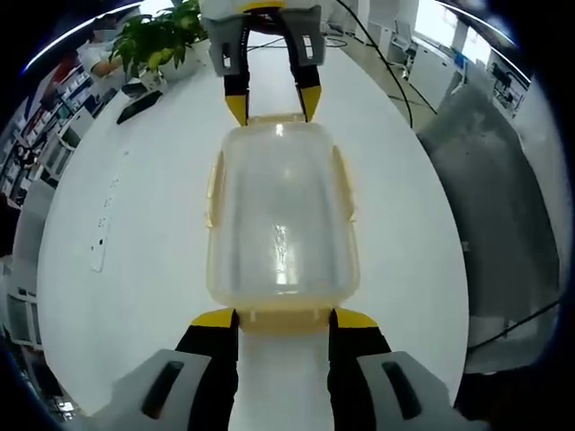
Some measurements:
Prompt: Calculate the distance from the white table near <152, 233> to the spot at <244, 122>. (Unit: millimetres)
Response: 191 mm.

Prompt: Between the spot at <200, 236> and the spot at <130, 257>, how far is it? (Unit: millimetres)
Response: 127 mm.

Prompt: Where along the depth axis is the spot at <200, 236>, counting from the camera? (Unit: millimetres)
Response: 213 mm.

